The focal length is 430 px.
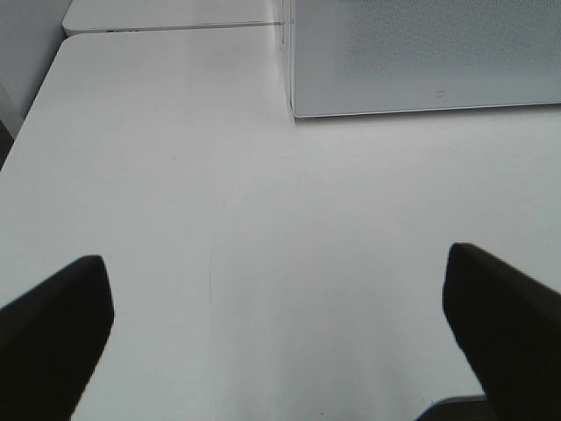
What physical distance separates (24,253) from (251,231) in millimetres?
225

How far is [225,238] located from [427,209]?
213mm

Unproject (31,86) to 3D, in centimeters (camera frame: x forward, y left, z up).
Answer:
(60.2, 34.2, 14.5)

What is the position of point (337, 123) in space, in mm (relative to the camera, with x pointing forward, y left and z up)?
(548, -74, 86)

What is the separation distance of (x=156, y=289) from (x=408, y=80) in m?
0.357

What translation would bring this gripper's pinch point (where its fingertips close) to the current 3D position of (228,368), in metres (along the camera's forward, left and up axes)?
(0.236, 0.041, -0.113)

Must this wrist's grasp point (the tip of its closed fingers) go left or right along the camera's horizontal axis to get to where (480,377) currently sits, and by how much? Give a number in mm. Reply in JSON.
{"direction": "right", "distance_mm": 50}

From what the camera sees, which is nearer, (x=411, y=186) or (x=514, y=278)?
(x=514, y=278)

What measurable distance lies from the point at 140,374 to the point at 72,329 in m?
0.290

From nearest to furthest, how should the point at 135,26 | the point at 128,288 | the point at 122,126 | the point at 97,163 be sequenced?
1. the point at 128,288
2. the point at 97,163
3. the point at 122,126
4. the point at 135,26

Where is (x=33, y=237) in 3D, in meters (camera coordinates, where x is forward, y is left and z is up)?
(0.445, 0.250, -0.047)

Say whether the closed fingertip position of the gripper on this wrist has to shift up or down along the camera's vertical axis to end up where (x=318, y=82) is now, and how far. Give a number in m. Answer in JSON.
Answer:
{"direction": "up", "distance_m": 0.156}

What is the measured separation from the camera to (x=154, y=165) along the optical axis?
0.508 meters

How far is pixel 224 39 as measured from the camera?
680 mm

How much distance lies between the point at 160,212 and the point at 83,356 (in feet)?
1.203

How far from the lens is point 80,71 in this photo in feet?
2.071

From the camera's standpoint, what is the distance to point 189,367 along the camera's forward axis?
1.175ft

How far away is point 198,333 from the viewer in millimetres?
376

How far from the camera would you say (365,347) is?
0.365 metres

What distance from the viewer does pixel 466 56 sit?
48.1 cm

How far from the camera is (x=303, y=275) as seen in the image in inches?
16.14

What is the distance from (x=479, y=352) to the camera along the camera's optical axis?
108 millimetres

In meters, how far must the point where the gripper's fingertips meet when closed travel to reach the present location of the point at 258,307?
0.280

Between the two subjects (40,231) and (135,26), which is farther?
(135,26)

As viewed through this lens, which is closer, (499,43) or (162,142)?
(499,43)

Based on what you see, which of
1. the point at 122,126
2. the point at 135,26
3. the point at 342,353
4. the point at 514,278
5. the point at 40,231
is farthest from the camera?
the point at 135,26

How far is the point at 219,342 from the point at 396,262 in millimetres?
180
